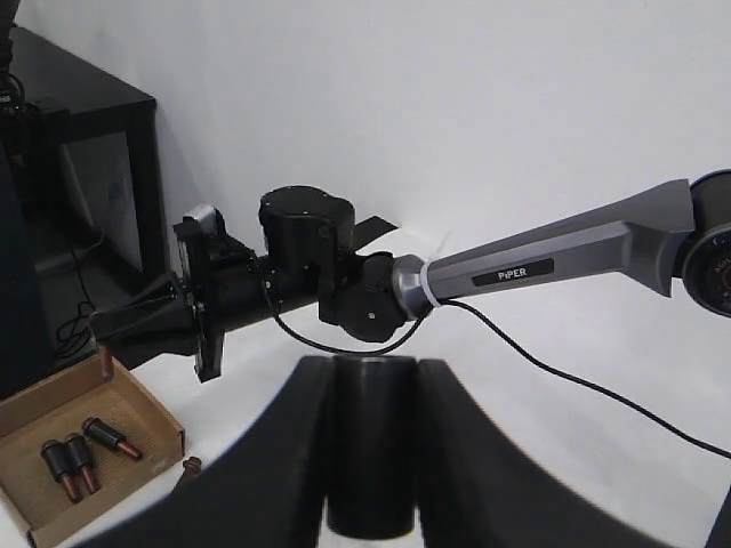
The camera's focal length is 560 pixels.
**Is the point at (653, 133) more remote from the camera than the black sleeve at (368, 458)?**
yes

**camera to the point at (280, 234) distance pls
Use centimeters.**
47.0

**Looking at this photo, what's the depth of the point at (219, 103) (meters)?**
1.251

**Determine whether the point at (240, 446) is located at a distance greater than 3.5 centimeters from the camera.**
yes

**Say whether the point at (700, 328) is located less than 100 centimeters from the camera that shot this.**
yes

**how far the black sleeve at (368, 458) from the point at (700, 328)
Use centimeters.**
75.8

